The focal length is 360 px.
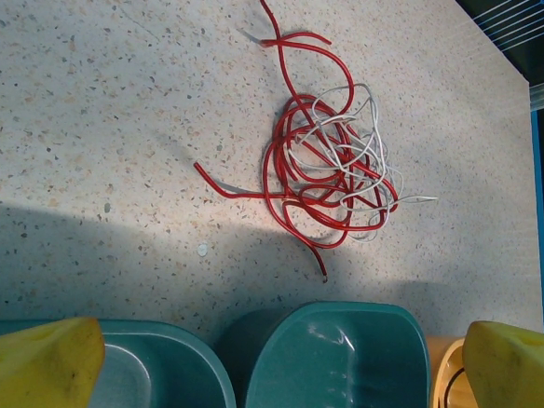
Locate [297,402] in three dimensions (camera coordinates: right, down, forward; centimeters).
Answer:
(1.9, 14.6, 26.4)

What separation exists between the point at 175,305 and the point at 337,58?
254 mm

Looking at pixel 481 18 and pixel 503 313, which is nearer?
pixel 503 313

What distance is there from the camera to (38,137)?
18.8cm

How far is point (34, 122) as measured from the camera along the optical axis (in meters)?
0.187

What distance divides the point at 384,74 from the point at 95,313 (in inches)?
13.94

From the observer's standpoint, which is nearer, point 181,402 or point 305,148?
point 181,402

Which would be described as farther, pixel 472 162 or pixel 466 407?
pixel 472 162

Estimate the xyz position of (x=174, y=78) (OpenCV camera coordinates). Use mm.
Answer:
(-64, -82, 239)

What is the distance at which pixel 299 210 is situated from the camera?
29.3 centimetres

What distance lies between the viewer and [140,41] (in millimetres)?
227

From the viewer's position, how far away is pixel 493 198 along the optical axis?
1.743ft

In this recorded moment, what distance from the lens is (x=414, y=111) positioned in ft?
1.383

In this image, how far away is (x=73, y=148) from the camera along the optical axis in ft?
0.646

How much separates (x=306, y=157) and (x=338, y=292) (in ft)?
0.384

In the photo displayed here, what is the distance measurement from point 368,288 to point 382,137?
15.5 cm

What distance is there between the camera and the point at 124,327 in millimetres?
141
